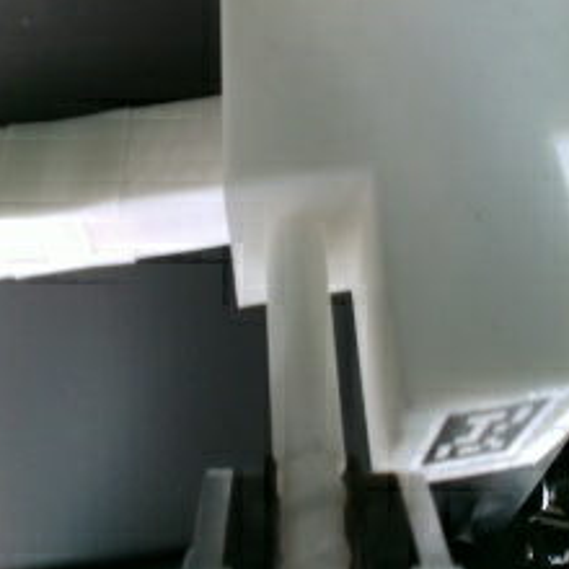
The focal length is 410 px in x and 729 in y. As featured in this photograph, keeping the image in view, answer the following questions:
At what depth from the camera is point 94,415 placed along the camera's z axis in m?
0.297

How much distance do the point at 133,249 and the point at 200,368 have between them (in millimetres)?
116

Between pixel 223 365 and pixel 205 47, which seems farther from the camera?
pixel 223 365

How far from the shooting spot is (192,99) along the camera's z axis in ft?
0.578

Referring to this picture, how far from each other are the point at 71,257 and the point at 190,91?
2.44 inches

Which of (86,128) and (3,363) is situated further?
(3,363)

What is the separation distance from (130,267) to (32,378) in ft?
0.326

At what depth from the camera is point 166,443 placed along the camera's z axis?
0.329 metres

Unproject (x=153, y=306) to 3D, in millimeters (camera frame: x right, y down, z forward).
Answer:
(-77, 7, 243)

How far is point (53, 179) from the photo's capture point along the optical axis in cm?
16.3

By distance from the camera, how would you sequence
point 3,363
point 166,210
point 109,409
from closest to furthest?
point 166,210, point 3,363, point 109,409

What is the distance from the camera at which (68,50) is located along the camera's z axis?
0.161 m

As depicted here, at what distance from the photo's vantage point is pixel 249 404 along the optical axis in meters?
0.309

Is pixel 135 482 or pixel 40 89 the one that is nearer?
pixel 40 89

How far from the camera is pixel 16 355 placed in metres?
0.254

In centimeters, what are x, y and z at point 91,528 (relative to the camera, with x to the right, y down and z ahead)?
(-18.8, 13.4, 40.2)

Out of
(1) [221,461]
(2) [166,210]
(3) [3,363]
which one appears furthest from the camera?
(1) [221,461]

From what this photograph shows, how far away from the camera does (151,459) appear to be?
339 mm

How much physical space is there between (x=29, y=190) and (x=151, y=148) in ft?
0.156

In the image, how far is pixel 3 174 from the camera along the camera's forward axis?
165 mm

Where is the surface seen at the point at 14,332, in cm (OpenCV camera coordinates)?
(-15.9, 1.6, 24.3)

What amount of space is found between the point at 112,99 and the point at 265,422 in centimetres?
19.3

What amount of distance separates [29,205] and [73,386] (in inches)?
5.39
